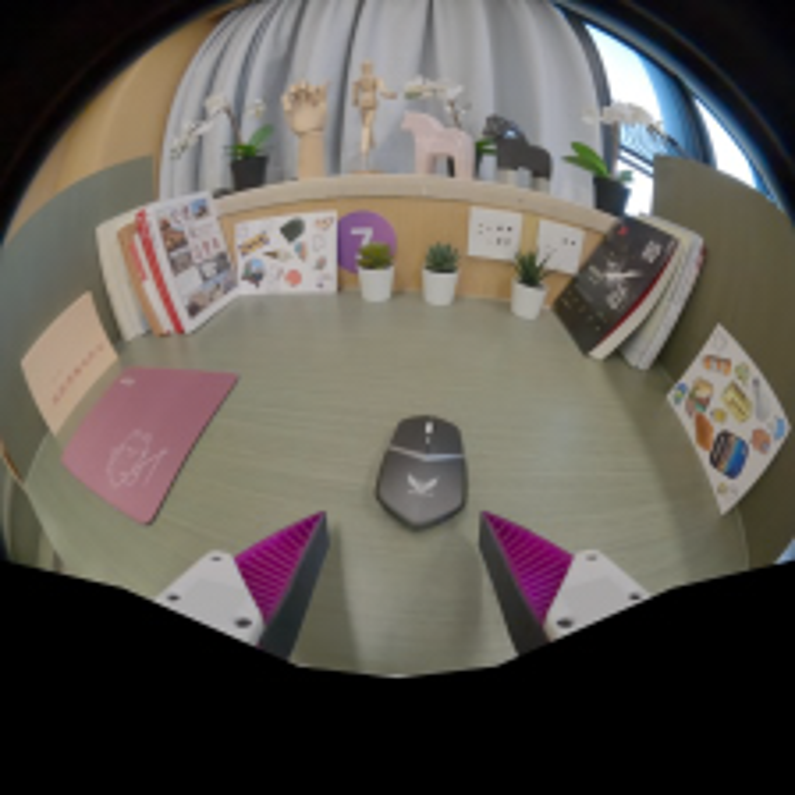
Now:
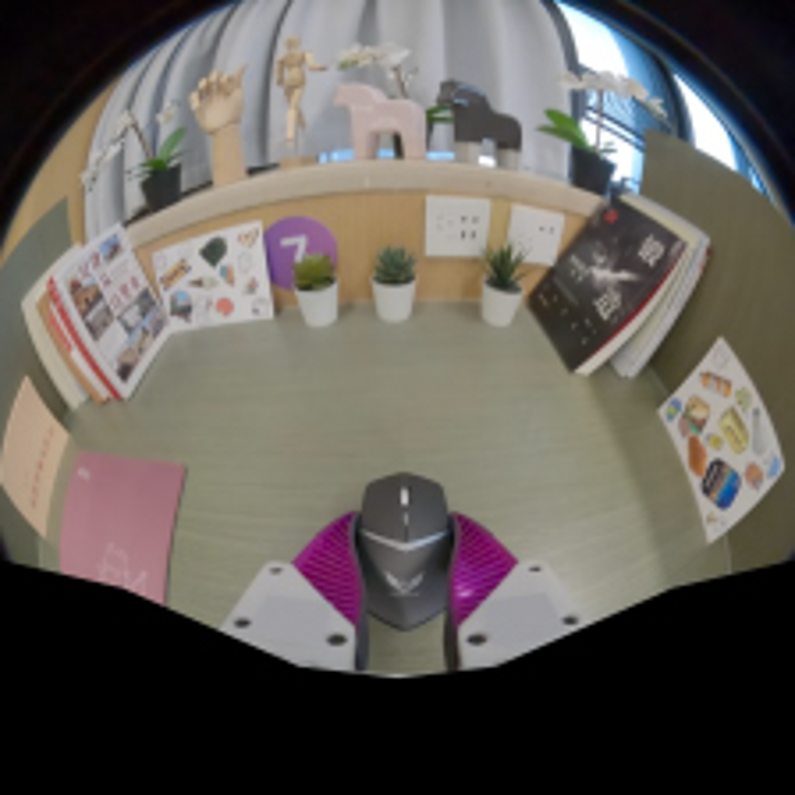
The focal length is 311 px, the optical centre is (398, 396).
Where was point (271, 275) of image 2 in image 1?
[339, 256]
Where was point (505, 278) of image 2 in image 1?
[532, 277]
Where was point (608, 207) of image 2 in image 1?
[621, 224]
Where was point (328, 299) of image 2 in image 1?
[384, 279]
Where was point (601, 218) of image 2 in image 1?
[615, 233]
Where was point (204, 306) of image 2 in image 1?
[275, 275]
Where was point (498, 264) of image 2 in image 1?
[526, 264]
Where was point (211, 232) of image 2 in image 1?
[292, 213]
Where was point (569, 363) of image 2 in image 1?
[584, 349]
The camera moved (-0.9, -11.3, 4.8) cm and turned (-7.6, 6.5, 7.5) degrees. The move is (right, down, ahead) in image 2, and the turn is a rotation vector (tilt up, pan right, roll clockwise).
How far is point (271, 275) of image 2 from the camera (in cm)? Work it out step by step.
Match in image 1: (339, 256)
Lens distortion: too large to triangulate
Depth ≈ 40.7 cm
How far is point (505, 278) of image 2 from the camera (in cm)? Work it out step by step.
Match in image 1: (532, 277)
Lens distortion: too large to triangulate
Depth ≈ 38.4 cm
